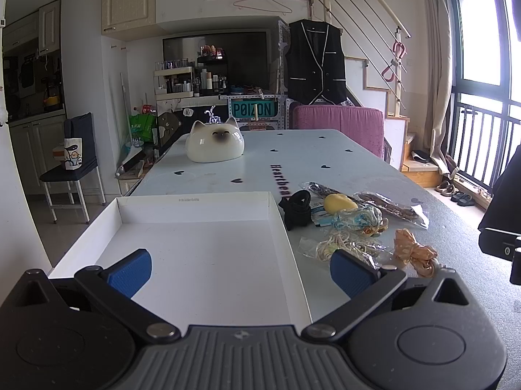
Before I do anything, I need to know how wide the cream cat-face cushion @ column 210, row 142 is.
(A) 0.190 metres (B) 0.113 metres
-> (B) 0.113 metres
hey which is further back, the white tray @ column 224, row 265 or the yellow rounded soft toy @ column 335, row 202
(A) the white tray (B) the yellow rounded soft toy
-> (B) the yellow rounded soft toy
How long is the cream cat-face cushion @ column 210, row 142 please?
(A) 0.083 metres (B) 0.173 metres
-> (B) 0.173 metres
